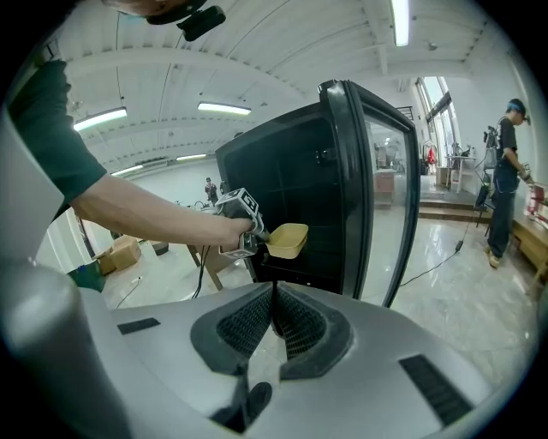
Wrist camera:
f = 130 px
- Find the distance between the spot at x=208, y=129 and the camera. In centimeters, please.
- 307.8 centimeters.
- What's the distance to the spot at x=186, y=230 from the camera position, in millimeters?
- 203 millimeters.
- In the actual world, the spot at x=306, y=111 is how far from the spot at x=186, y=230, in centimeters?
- 32.3 centimeters.
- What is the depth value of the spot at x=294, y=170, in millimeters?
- 342 millimeters.
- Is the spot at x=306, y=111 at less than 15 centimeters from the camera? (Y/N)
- N.
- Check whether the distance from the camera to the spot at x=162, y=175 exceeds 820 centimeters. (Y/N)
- N.
